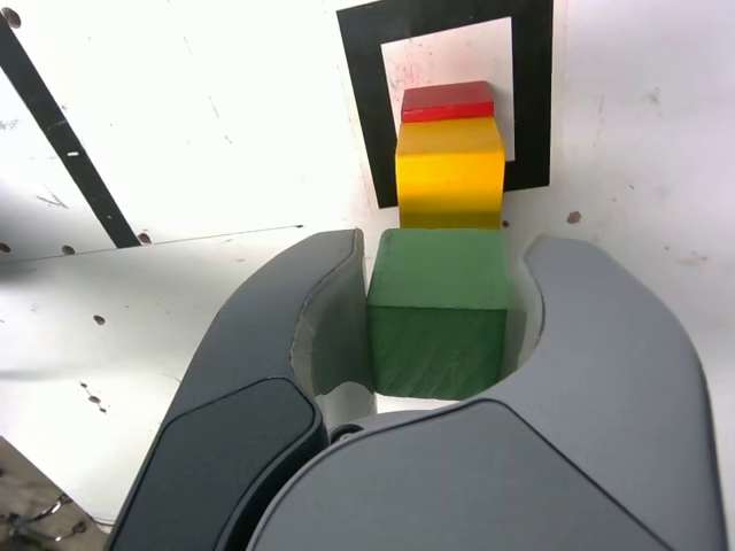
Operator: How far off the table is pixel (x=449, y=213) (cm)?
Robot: 8.2 centimetres
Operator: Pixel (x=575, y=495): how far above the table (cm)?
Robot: 21.3 centimetres
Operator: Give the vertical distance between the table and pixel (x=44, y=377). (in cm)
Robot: 0.0 centimetres
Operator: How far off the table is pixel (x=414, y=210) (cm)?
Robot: 8.2 centimetres
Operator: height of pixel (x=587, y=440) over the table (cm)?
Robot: 20.6 centimetres
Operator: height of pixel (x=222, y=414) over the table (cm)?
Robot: 20.1 centimetres
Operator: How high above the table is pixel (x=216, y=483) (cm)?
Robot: 21.2 centimetres
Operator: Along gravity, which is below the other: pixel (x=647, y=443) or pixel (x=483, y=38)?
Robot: pixel (x=483, y=38)
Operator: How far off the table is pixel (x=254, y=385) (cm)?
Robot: 19.5 centimetres
